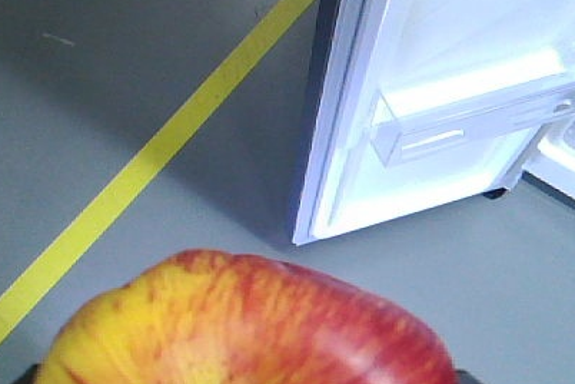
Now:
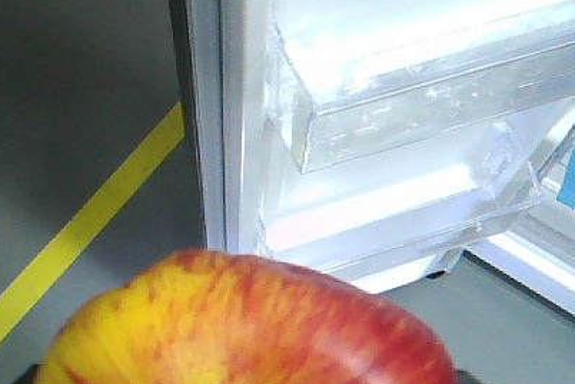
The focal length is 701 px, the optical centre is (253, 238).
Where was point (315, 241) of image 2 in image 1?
[419, 113]
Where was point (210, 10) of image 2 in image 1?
out of view
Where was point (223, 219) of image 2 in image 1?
[341, 86]
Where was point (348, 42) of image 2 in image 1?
out of view
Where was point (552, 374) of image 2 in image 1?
out of view
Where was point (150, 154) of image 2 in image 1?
[221, 82]
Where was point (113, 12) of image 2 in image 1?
out of view
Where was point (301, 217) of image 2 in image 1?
[408, 88]
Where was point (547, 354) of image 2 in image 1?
out of view
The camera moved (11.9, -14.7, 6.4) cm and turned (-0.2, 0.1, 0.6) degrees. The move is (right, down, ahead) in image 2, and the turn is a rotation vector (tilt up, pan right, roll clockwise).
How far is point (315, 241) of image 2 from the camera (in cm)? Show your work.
Match in image 1: (419, 113)
Lens distortion: small
Corrected for the turn = (419, 113) rotated by (0.2, -0.1, -0.6) degrees = (416, 109)
Parallax in y = 109 − 241 = -132 px
Pixels from centre = 109 − 238 = -129 px
Depth = (focal length × move down − pixels from centre × move ahead) / parallax = (701 × (-14.7) − (-129) × 6.4) / (-132) = (-10304.7 − (-825.6)) / (-132) = -9479.1 / (-132) = 71.8 cm
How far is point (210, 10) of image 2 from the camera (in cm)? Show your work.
Match in image 1: out of view, so can't triangulate
Estimated depth ≈ 41.8 cm
